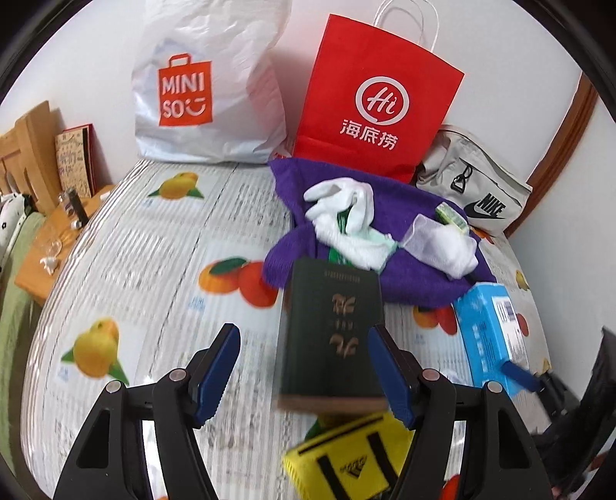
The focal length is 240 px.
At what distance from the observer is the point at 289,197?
0.885 feet

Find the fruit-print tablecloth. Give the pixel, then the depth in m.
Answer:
[154, 269], 0.215 m

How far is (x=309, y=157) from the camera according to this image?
38.3cm

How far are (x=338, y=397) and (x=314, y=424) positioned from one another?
6.5 centimetres

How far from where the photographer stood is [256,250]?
0.853ft

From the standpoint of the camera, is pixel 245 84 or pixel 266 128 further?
pixel 266 128

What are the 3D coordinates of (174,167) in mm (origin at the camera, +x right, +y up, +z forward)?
(-205, 158, 311)

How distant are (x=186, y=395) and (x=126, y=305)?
18.0 centimetres

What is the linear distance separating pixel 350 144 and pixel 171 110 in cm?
28.5

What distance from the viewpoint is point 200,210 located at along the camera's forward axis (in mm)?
275

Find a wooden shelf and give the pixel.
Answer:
(37,272)

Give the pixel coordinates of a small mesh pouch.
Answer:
(424, 231)

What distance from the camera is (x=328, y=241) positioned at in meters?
0.258

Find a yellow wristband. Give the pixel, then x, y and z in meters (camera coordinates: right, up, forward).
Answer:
(347, 458), at (0.035, -0.154, 0.143)

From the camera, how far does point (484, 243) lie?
16.83 inches

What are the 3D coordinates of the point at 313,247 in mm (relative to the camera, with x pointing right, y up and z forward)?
(10, 22, 262)

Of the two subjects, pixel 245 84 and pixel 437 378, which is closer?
pixel 437 378

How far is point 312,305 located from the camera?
170 millimetres

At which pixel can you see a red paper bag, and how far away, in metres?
(377,100), 0.283 metres

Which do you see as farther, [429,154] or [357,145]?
[429,154]

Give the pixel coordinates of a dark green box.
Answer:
(335, 327)

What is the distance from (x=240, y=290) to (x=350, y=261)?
12.1 centimetres

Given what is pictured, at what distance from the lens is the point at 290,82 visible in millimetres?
342
